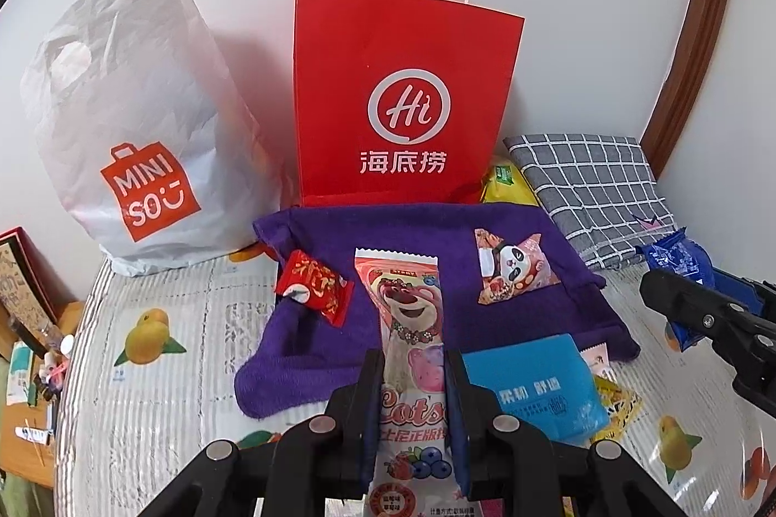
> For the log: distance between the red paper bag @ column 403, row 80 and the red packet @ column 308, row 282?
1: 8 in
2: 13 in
1
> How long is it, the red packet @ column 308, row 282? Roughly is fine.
3 in
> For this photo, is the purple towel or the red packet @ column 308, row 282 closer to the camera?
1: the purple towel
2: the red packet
1
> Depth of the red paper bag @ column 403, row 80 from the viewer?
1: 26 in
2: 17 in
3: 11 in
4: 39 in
3
